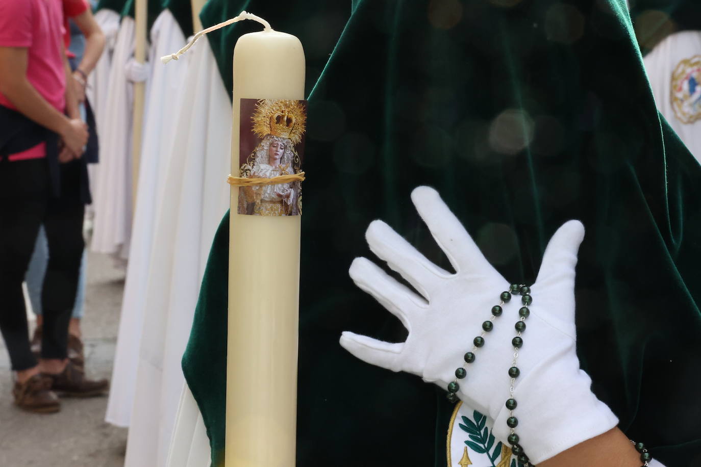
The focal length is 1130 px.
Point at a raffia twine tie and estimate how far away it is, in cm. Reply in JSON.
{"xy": [264, 181], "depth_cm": 87.1}
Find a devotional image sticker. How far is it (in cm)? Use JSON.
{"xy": [271, 156], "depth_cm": 88.2}
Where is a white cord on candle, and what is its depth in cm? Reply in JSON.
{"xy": [214, 28], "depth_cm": 90.5}
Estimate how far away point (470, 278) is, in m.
0.997
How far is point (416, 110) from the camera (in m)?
1.051
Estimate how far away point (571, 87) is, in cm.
102.5
